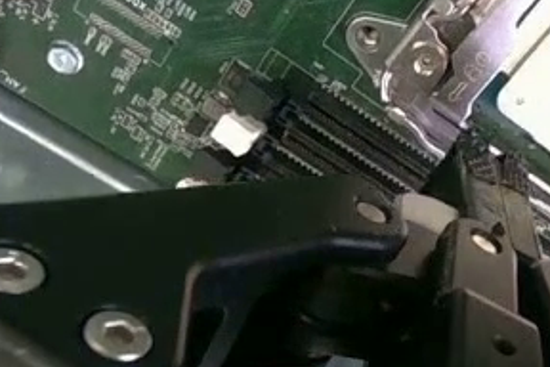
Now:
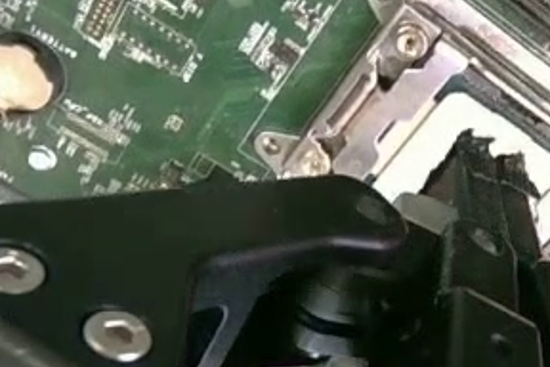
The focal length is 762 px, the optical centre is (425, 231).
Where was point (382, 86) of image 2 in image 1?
out of view
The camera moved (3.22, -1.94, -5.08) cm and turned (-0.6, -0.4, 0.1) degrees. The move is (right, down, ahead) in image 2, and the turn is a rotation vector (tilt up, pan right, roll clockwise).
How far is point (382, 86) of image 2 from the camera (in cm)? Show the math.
In image 1: out of view, so can't triangulate
Depth by eye ~ 19.9 cm
